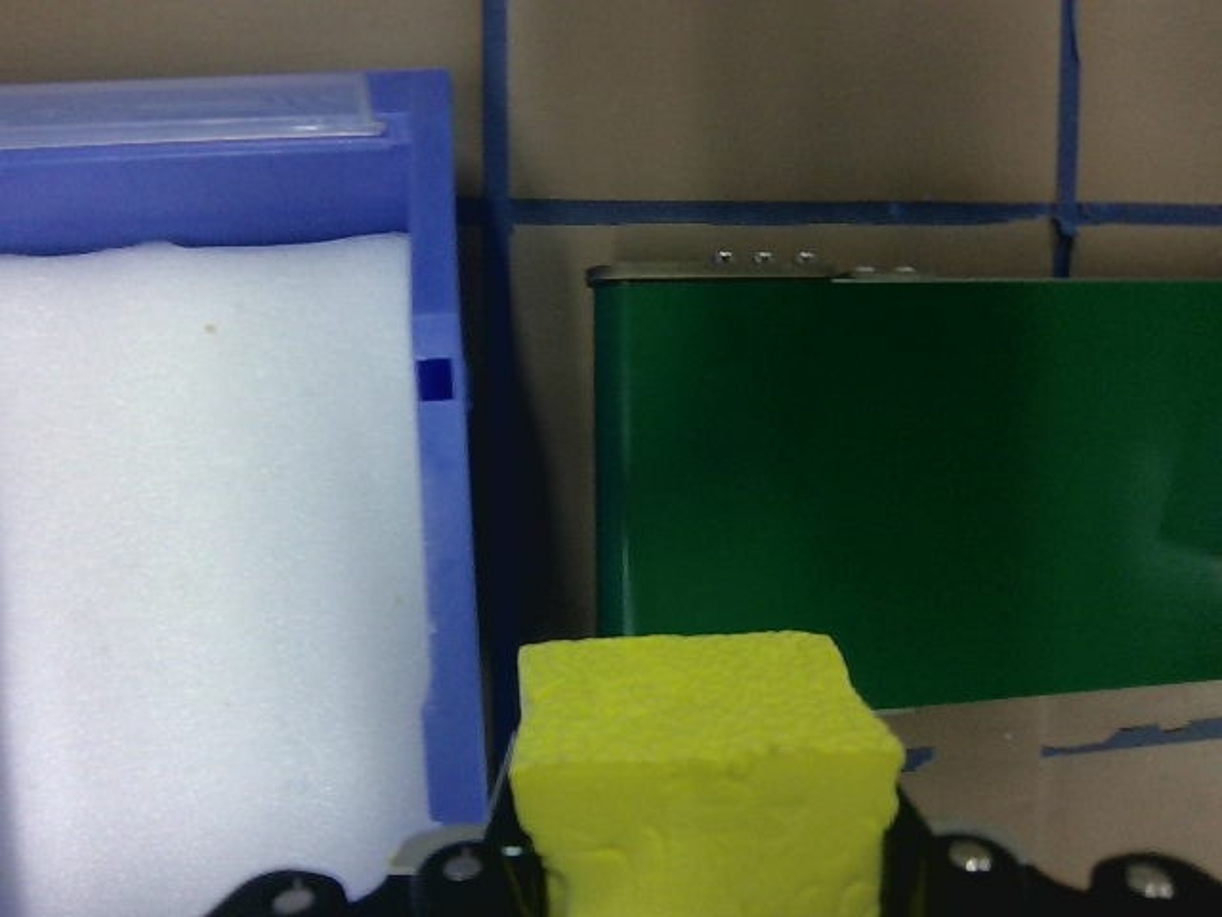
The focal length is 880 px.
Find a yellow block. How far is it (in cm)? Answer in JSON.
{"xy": [707, 767], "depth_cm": 11.6}
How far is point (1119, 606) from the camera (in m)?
0.281
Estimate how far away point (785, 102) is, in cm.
32.8
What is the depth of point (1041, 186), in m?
0.341
